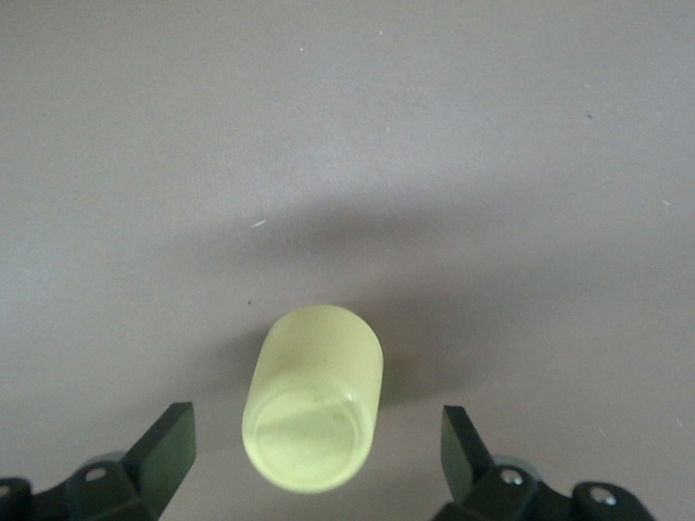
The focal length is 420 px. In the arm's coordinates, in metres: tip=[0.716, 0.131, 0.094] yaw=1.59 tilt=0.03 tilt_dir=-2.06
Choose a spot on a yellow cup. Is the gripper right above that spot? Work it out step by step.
Yellow cup: pixel (313, 398)
Going straight down, the gripper lands at: (324, 406)
Gap right in the image ≈ -0.004 m
Gap up in the image ≈ 0.003 m
Image right, in the arm's axes = (cos(yaw), sin(yaw)) = (cos(1.59), sin(1.59)) = (-0.019, 1.000)
Image up, in the arm's axes = (-sin(yaw), cos(yaw)) = (-1.000, -0.019)
Move = gap right × image right + gap up × image up = -0.004 × (-0.019, 1.000) + 0.003 × (-1.000, -0.019) = (-0.003, -0.004) m
Target = tip + move = (0.716, 0.131) + (-0.003, -0.004) = (0.713, 0.127) m
Length of the move = √((-0.003)² + (-0.004)²) = 0.005 m
Lined up (within 0.02 m)? 0.005 < 0.02, so yes
